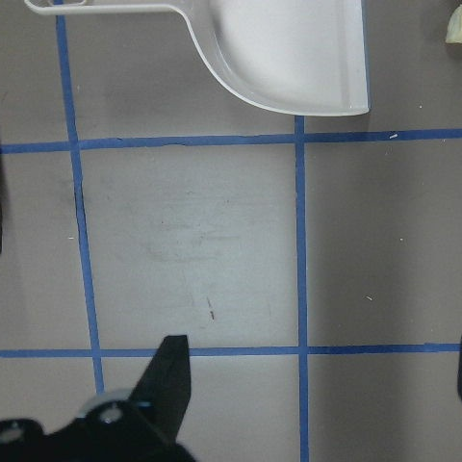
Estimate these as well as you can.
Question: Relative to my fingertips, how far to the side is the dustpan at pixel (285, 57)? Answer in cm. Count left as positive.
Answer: 2.6

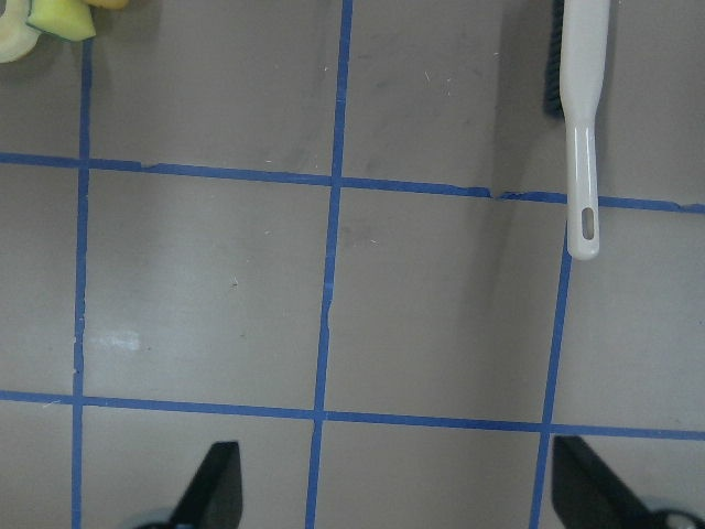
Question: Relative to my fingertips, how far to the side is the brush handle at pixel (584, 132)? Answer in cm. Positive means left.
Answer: -18.6

